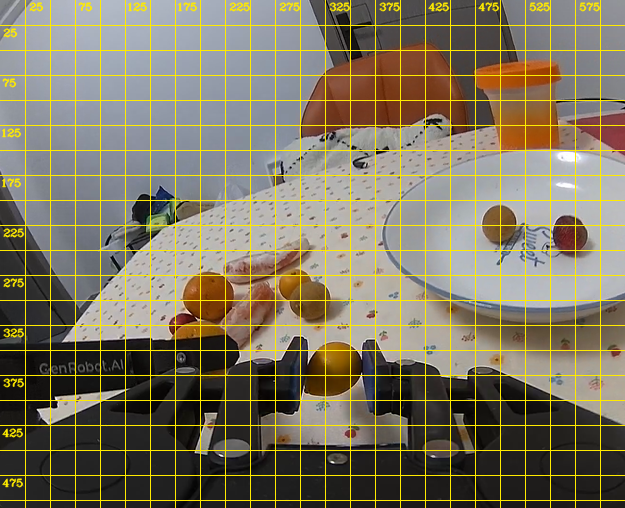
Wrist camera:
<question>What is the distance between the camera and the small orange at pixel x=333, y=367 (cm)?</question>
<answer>It's 12.0 cm away.</answer>
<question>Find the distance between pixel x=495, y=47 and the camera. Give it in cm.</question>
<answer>It's about 132.5 cm away.</answer>
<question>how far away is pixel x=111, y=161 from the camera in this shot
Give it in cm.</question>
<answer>Looks like 189.3 cm.</answer>
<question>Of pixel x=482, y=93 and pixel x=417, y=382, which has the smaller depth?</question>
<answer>Pixel x=417, y=382, it seems.</answer>
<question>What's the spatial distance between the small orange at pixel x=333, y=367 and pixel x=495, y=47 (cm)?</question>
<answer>That's roughly 179.7 cm.</answer>
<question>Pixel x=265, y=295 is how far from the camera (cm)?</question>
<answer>Looks like 26.7 cm.</answer>
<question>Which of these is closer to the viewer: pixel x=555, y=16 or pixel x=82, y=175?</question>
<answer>Pixel x=555, y=16 is closer to the camera.</answer>
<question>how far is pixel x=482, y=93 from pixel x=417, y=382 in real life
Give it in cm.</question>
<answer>177.7 cm</answer>
